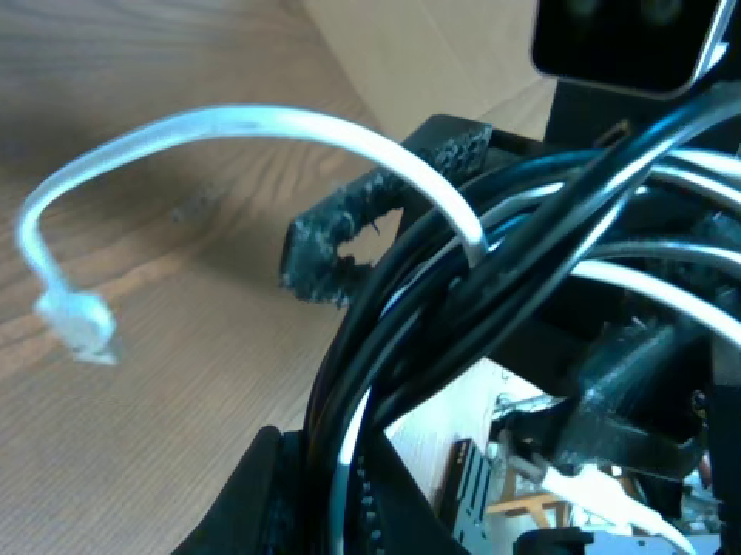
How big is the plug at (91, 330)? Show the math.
Real span ≈ 6.4 cm
Endpoints: (56, 290), (118, 361)
Span in the image = √((118 - 56)² + (361 - 290)²) = 94 px
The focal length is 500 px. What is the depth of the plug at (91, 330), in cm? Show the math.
Depth = focal length · real span / span in the image = 500 · 6.4 / 94 = 34.0 cm
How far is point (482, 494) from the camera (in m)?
0.628
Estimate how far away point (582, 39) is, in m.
0.128
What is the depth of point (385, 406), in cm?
8.3
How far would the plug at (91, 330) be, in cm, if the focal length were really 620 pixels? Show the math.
Depth = focal length · real span / span in the image = 620 · 6.4 / 94 = 42.2 cm
